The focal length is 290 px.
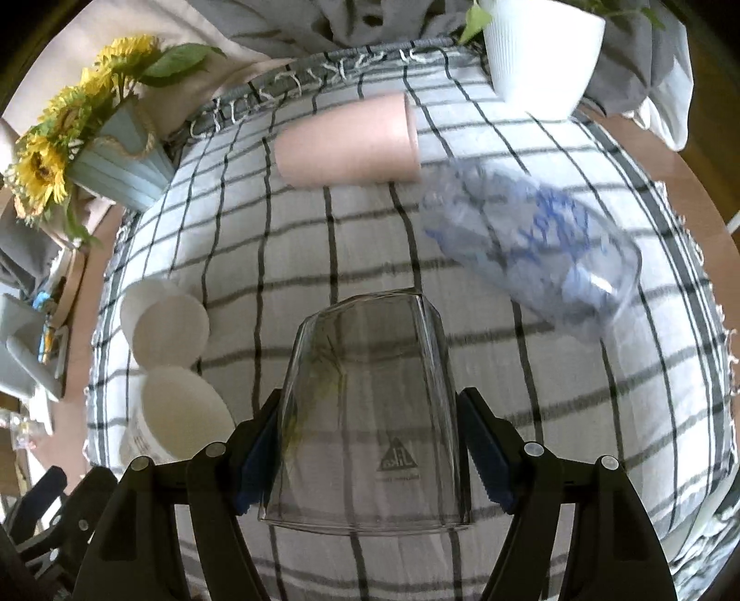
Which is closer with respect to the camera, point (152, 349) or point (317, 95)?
point (152, 349)

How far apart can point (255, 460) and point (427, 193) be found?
0.483 feet

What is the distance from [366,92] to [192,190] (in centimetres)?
25.8

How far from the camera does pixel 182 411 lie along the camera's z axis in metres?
0.138

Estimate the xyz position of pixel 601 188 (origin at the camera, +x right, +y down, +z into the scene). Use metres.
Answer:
(0.207, -0.117, 0.177)

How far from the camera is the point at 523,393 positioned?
0.146m

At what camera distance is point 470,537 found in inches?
4.80

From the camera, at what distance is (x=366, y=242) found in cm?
20.0

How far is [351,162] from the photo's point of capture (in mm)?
184

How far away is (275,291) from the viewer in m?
0.202

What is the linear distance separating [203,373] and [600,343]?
288 millimetres

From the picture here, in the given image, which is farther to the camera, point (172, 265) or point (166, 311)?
point (172, 265)

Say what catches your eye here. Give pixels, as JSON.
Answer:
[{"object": "clear printed plastic cup", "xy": [531, 241]}, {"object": "clear glass cup", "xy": [365, 407]}]

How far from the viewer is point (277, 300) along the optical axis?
19.9 cm

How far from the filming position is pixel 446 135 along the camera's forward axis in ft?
0.747

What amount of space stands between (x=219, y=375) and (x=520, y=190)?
0.743 ft

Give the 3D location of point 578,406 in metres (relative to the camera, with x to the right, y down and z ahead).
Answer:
(0.124, 0.054, 0.134)

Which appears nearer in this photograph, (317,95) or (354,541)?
(354,541)
